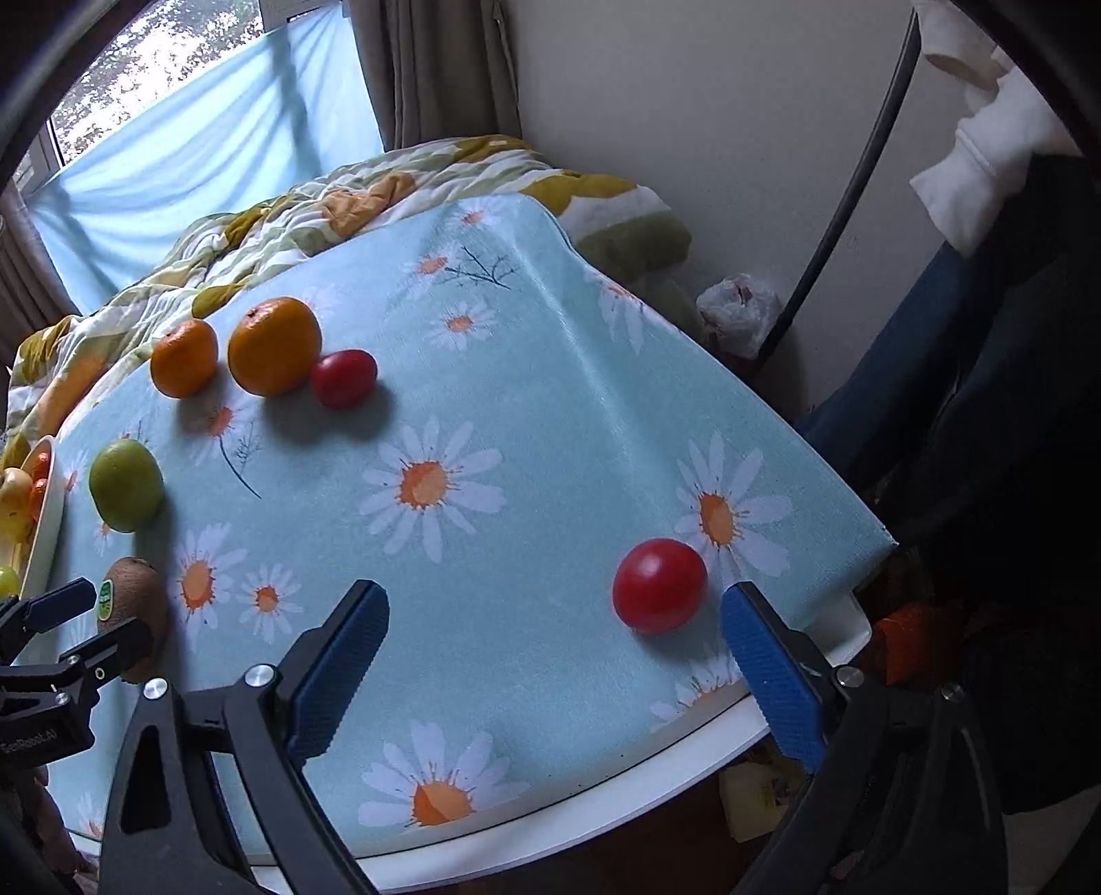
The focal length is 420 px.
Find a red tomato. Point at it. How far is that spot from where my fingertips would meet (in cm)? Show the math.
Where the fingertips would meet: at (554, 586), depth ≈ 12.9 cm
Red tomato: at (659, 585), depth ≈ 12.4 cm
Ahead = object depth - fingertip depth = 12.4 - 12.9 = -0.5 cm
Right of the fingertips ≈ 3.2 cm
Down from the fingertips ≈ -0.1 cm
Total distance = √(ahead² + right² + down²) = √((-0.5)² + 3.2² + (-0.1)²) = 3.2 cm
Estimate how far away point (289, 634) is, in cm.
14.2
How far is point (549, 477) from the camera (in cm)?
17.5
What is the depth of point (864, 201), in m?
0.35
